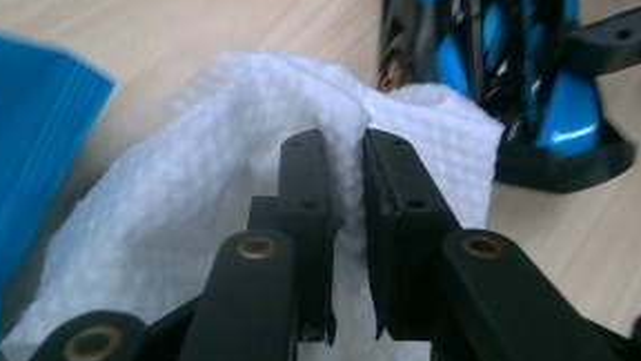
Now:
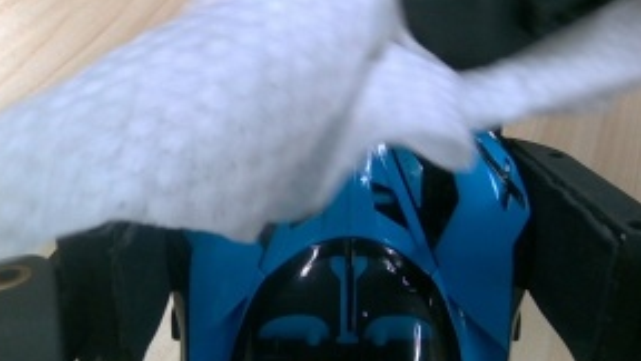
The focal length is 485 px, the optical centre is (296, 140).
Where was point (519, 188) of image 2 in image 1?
moved
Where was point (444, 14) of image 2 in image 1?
moved
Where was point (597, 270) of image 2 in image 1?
on the gripper
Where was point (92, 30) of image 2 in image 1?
out of view
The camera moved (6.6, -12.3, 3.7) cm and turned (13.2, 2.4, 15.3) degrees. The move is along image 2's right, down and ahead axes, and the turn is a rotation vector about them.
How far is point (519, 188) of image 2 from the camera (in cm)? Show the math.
In image 1: it moved, so can't triangulate
Depth by eye ≈ 7.8 cm
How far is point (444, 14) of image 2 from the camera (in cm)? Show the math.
In image 1: it moved, so can't triangulate
Depth by eye ≈ 8.0 cm
